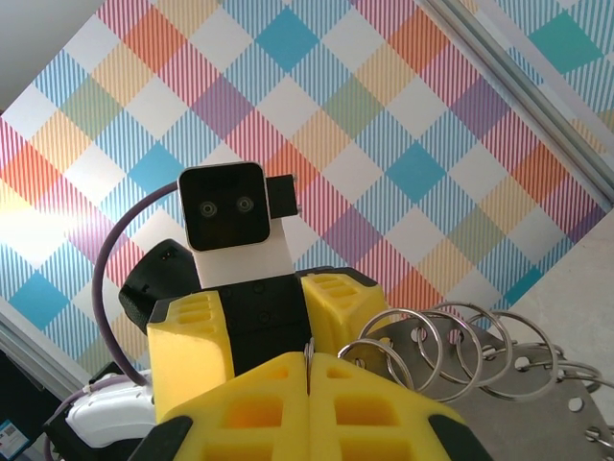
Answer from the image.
depth check: the spot at pixel 282,41 beyond the spot at pixel 195,244? True or false?
Answer: true
What's the camera depth reading for the spot at pixel 398,47?
Answer: 71.0 centimetres
The spot at pixel 381,105 vs the spot at pixel 274,350: how much deeper into the scene is the first?
Answer: 53.8 centimetres
Find the depth of the spot at pixel 427,400.
Answer: 6.8 centimetres
Can you tell how far the spot at pixel 310,255 is from the camera?
Answer: 73.7 centimetres
Estimate, in the real 3D scene, the distance from the spot at pixel 398,47 to the spot at pixel 427,400.
Answer: 76.3 centimetres
